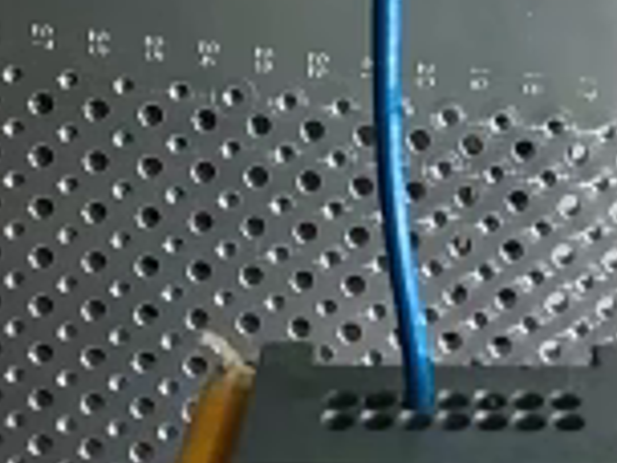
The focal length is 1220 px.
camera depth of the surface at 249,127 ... 18.2 inches
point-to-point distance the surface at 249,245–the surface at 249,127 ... 1.8 inches
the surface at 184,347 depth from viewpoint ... 19.3 inches
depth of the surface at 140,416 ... 19.7 inches
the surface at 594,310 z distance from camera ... 18.5 inches
